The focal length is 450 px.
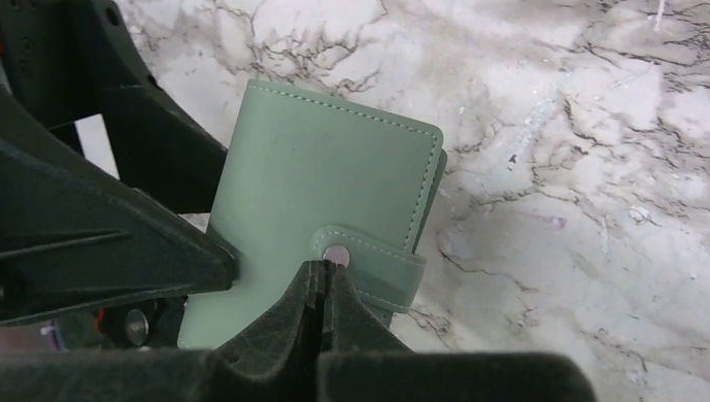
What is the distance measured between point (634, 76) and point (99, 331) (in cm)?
44.9

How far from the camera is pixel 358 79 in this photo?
280 mm

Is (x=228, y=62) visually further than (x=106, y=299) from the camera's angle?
Yes

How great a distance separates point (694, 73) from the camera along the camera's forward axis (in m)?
0.197

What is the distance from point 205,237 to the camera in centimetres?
15.0

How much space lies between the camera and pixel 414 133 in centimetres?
15.3

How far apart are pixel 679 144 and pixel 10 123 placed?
0.251m

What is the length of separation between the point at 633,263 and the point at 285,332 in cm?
18.3

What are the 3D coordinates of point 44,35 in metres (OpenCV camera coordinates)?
(-0.123, -0.065, 0.174)

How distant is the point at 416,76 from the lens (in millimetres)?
261

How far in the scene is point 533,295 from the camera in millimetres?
224

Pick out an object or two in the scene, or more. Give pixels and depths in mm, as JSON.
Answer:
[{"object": "pale green leather card holder", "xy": [316, 182], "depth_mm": 154}]

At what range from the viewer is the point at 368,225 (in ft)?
0.503

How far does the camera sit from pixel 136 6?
40.0cm

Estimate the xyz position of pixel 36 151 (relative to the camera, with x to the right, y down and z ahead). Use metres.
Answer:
(-0.091, -0.014, 0.125)

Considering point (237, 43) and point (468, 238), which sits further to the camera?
point (237, 43)

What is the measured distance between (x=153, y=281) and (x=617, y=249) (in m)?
0.198

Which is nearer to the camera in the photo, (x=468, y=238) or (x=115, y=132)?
(x=115, y=132)
